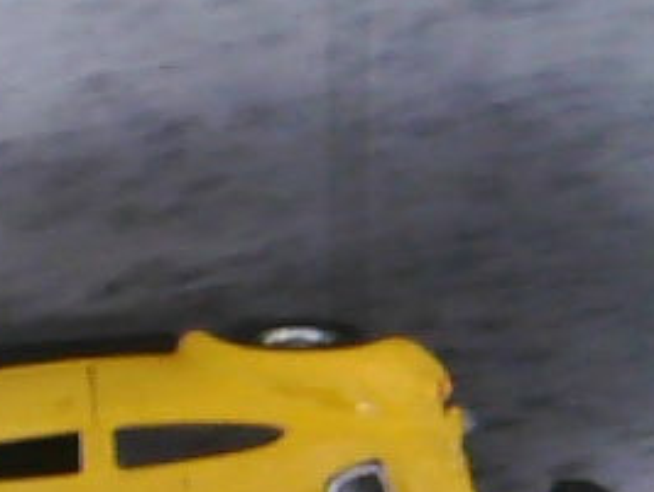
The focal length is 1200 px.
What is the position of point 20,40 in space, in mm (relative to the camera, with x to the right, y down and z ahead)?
(-36, -25, 141)

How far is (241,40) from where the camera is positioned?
14.7 cm

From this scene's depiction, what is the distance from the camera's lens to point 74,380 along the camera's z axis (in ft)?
0.395

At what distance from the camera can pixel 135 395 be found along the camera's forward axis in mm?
119

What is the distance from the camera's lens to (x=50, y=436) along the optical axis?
0.377 feet

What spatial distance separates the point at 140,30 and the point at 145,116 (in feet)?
0.034

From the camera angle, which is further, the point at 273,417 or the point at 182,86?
the point at 182,86

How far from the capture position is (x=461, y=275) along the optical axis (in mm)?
159

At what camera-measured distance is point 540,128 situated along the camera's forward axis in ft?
0.519

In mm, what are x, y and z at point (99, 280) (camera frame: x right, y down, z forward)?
(-28, 4, 148)

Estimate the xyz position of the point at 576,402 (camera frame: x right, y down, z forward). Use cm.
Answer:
(3.3, 2.1, 16.6)

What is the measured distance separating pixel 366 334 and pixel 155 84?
0.137 ft

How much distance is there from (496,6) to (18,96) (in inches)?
2.37

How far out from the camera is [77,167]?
0.145 metres

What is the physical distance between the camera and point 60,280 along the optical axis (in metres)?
0.146

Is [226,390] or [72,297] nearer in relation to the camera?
[226,390]

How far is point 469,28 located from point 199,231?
0.138ft

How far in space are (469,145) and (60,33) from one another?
0.053 meters

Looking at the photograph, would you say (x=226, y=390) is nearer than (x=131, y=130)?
Yes

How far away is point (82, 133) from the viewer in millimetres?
144

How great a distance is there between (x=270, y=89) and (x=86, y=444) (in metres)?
0.054
